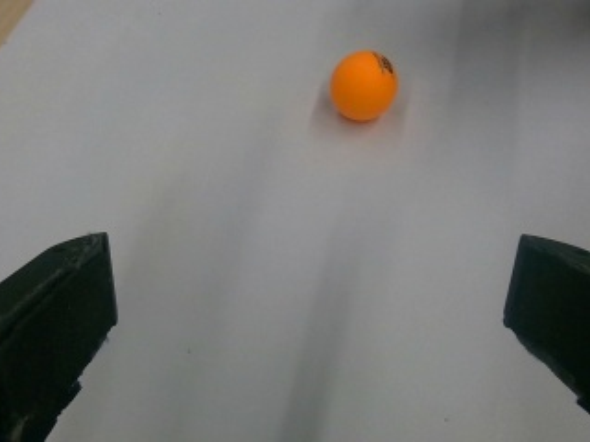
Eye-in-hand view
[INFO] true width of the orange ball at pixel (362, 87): 4 cm.
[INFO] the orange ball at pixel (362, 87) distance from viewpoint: 23 cm.
